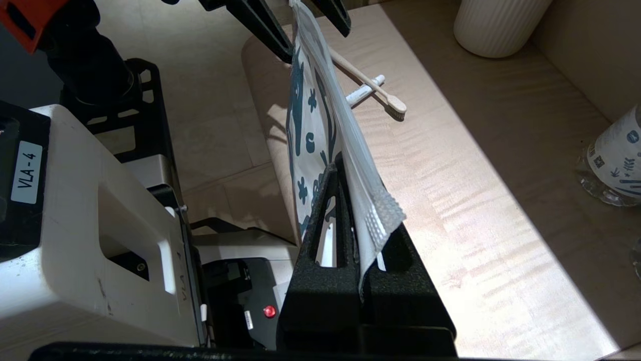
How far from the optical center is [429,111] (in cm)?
36.3

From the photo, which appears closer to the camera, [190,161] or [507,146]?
[507,146]

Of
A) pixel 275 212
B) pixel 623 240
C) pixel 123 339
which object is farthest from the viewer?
pixel 275 212

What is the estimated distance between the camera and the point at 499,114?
1.174 feet

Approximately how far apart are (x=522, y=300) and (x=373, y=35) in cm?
34.7

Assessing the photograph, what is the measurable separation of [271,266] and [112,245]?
47.0cm

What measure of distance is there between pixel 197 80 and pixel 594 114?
56.33 inches

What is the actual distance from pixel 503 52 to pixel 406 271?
405mm

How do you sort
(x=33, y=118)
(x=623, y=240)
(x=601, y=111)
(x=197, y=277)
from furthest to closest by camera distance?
1. (x=197, y=277)
2. (x=601, y=111)
3. (x=623, y=240)
4. (x=33, y=118)

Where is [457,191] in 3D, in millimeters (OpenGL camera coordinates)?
(133, -13, -313)

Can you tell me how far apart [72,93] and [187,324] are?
39.6cm

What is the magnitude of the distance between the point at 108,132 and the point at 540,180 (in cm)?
57.1

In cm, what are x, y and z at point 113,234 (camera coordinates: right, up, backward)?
(-19.8, -5.4, -30.8)

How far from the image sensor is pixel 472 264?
0.278 m

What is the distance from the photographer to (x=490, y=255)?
11.08 inches

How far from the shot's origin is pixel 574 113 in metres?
0.355

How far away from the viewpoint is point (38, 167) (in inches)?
7.11

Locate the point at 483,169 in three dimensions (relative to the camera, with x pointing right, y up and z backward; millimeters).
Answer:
(164, 9, -324)

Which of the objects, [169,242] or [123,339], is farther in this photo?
[169,242]

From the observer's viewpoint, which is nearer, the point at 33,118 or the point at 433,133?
the point at 33,118

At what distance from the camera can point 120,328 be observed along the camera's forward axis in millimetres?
224

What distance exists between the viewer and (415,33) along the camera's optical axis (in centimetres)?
42.9

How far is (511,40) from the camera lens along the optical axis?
37.4 cm
